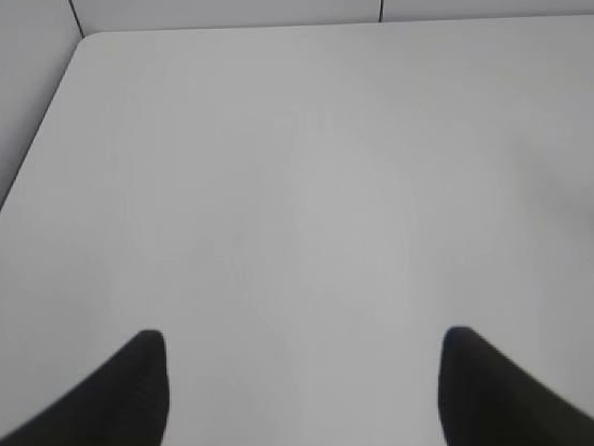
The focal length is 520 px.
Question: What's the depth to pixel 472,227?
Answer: 44.2cm

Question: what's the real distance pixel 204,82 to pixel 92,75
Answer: 14.1cm

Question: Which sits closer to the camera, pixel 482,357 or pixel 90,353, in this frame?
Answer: pixel 482,357

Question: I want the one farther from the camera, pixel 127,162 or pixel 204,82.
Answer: pixel 204,82

